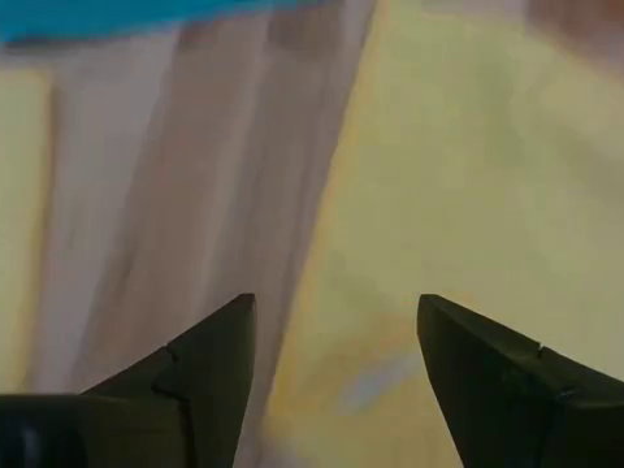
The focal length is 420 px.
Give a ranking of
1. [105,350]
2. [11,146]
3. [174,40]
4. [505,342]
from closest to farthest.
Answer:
[505,342] → [105,350] → [11,146] → [174,40]

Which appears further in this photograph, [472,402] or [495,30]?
[495,30]

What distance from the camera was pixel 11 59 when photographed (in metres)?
0.20

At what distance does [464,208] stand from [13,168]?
0.655 ft

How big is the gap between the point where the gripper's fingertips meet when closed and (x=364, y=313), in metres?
0.07

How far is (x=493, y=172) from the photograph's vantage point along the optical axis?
0.19 m

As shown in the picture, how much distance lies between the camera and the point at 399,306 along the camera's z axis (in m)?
0.17

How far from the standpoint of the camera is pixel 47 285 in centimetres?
16.7

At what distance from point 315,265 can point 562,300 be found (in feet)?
0.34

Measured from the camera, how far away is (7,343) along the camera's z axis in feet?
0.52

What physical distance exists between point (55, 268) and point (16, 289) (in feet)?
0.05

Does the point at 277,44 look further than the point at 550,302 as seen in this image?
Yes

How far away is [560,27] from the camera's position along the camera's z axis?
0.728 feet

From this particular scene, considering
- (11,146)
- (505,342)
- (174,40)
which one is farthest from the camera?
(174,40)

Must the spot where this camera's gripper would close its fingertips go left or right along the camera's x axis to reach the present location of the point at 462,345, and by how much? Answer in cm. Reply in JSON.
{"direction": "right", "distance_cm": 2.3}

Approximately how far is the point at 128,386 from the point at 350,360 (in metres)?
0.12

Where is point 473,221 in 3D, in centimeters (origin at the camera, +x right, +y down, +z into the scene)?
(7.0, -0.5, 18.6)

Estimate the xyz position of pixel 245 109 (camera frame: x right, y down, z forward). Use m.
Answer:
(-0.031, -0.058, 0.197)

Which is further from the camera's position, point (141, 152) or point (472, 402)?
point (141, 152)

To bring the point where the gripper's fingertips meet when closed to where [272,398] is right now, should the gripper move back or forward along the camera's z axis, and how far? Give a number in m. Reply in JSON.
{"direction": "forward", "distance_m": 0.050}

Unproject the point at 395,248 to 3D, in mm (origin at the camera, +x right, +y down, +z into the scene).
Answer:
(35, 6, 180)

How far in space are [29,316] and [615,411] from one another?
0.19 meters

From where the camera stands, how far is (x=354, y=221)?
18.3 cm

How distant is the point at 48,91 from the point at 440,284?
198 millimetres

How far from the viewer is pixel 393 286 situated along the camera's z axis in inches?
6.89

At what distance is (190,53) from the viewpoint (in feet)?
0.67

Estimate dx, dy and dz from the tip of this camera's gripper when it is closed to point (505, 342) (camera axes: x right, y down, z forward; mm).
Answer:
(28, 0, -33)
